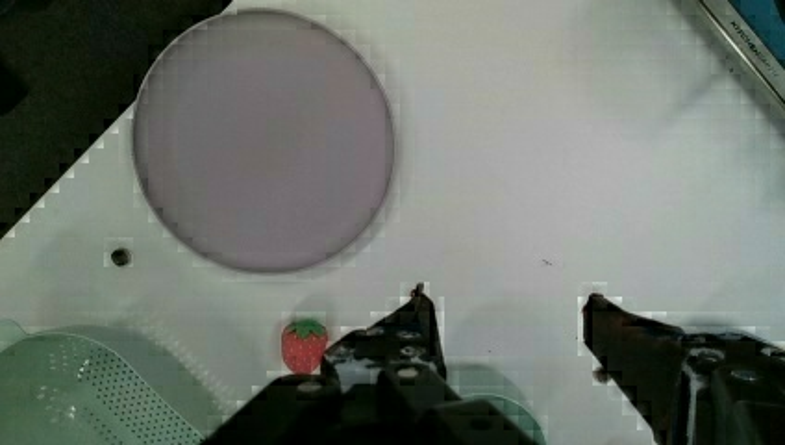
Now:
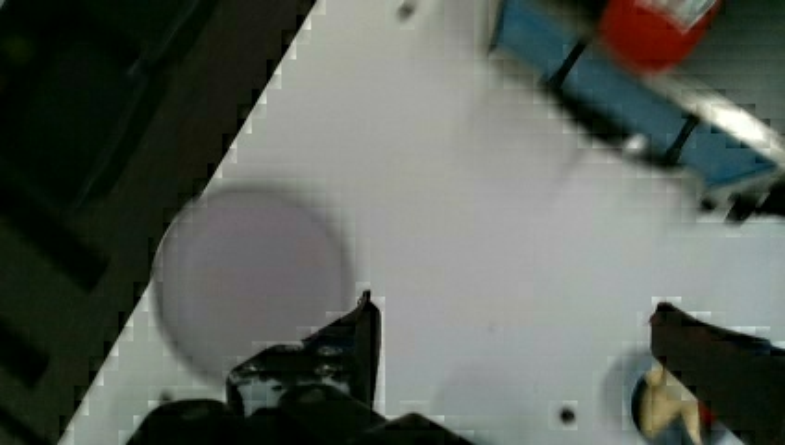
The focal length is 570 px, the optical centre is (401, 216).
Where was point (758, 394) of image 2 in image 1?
on the gripper
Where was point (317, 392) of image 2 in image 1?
on the gripper
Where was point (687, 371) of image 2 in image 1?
on the gripper
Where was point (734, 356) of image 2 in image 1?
on the gripper
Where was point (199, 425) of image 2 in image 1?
on the gripper
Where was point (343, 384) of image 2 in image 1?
on the gripper
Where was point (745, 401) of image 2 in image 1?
on the gripper
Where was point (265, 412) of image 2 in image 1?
on the gripper
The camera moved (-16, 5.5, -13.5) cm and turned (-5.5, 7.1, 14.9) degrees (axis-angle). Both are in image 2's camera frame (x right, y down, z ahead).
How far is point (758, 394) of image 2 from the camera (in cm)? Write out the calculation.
In image 1: it moves with the camera, so can't triangulate
Depth ≈ 12.2 cm
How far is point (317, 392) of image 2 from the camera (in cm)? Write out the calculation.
In image 1: it moves with the camera, so can't triangulate
Depth ≈ 10.1 cm
